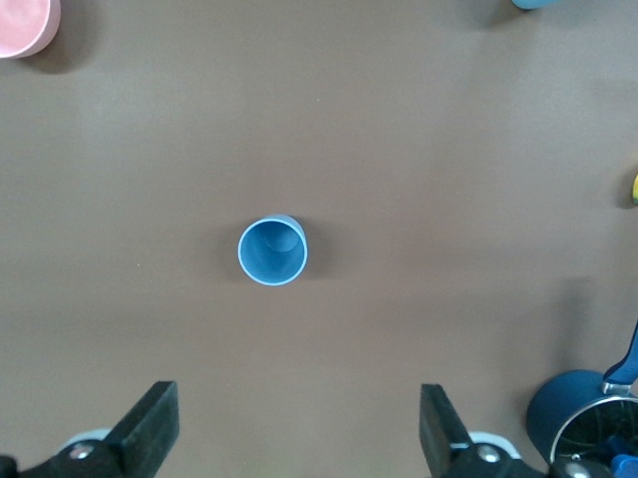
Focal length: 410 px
Judging by eye, pixel column 69, row 280 is 23.1 in from the camera.
The 3D distance between pixel column 221, row 474 and pixel column 232, row 138 comes to 20.3 in.
Looking through the camera, pixel column 221, row 474 is about 25.5 in away.
The range from the camera to pixel column 556, row 154 is 21.5 in.
